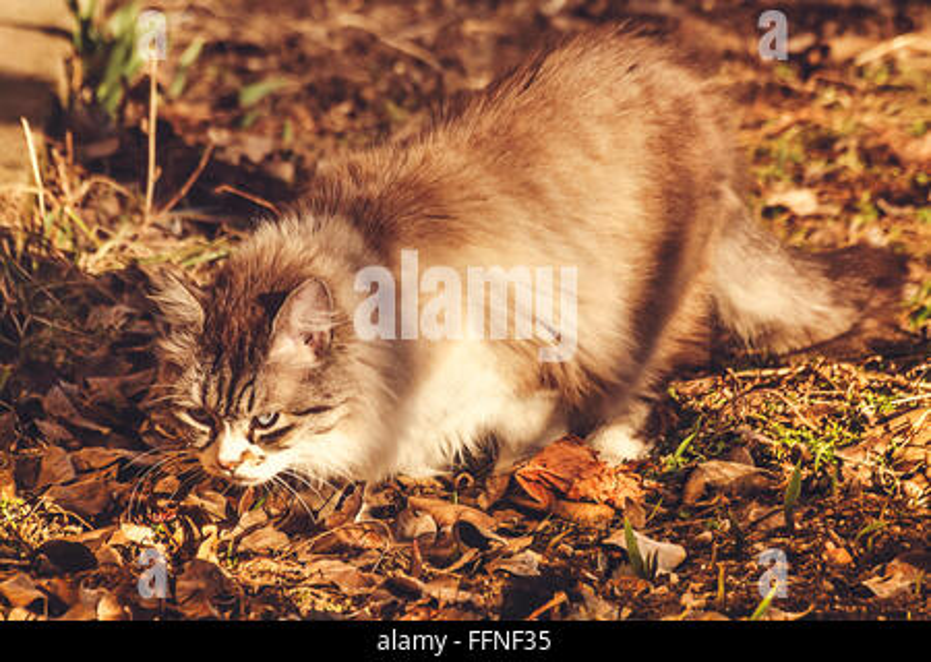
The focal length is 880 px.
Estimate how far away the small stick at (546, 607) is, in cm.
213.3
